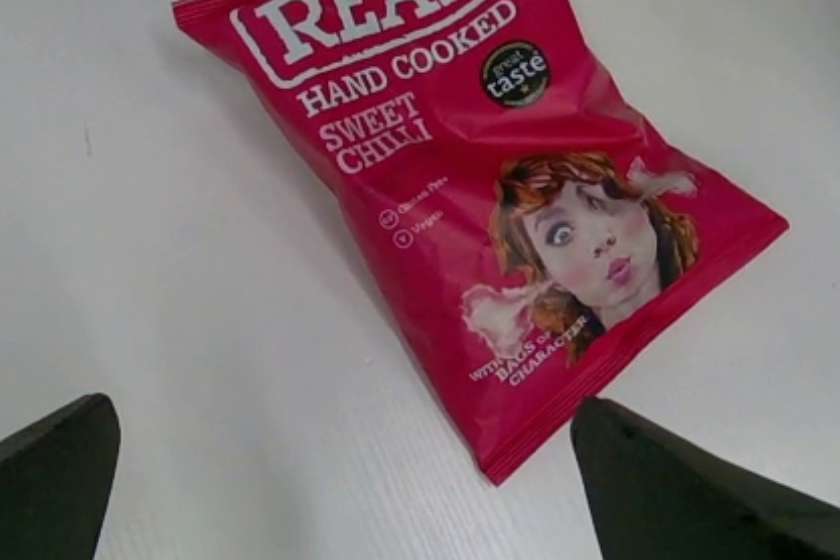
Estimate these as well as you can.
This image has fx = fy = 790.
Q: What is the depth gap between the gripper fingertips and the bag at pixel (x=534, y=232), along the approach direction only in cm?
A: Approx. 17.1 centimetres.
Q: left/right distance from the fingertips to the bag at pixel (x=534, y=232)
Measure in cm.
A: Looks like 7.7 centimetres to the right.
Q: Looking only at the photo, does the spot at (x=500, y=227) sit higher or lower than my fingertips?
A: The spot at (x=500, y=227) is higher in the photo.
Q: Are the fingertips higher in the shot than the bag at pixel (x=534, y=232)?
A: No.
